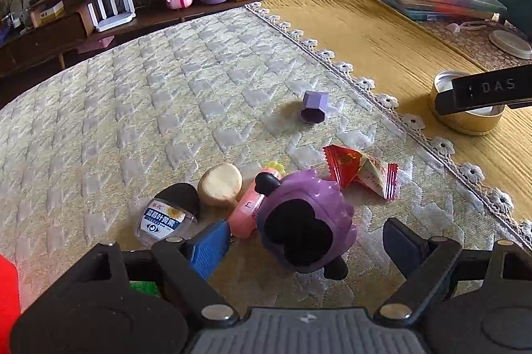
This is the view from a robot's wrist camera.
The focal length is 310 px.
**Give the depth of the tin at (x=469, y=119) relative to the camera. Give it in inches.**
approximately 9.5 inches

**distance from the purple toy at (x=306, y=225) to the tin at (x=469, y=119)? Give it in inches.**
approximately 7.4 inches

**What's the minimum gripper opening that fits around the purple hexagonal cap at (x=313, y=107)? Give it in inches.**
approximately 0.8 inches

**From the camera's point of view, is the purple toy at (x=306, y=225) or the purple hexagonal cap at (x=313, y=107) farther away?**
the purple hexagonal cap

